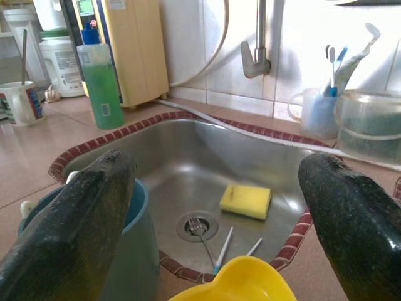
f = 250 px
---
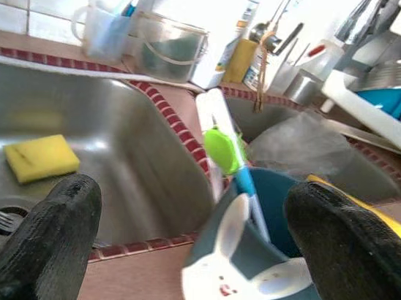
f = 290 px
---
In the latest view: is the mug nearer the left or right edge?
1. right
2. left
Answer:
2
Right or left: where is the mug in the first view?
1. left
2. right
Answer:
1
